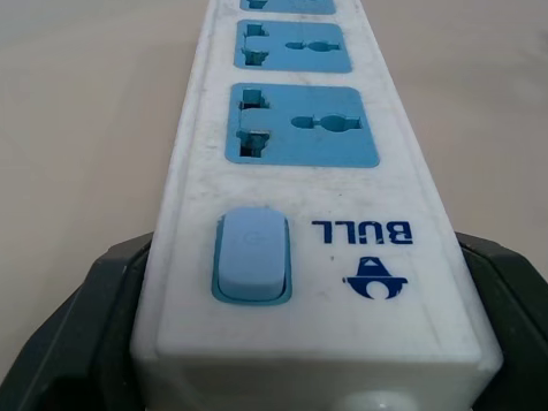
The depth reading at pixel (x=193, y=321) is 7 cm.
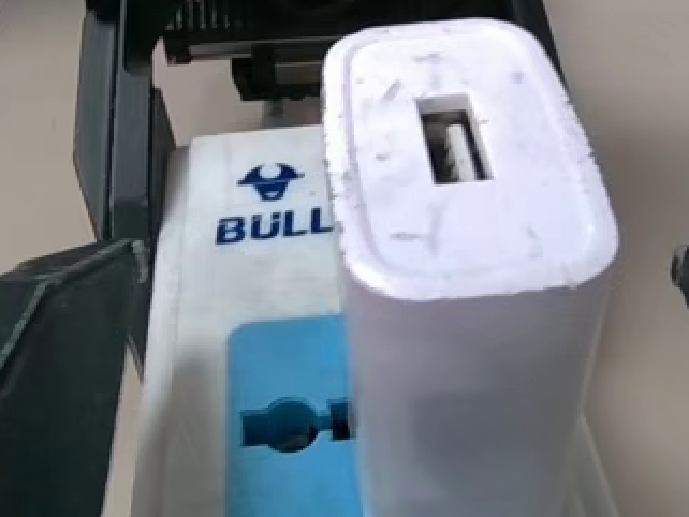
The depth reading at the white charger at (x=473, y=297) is 8 cm.
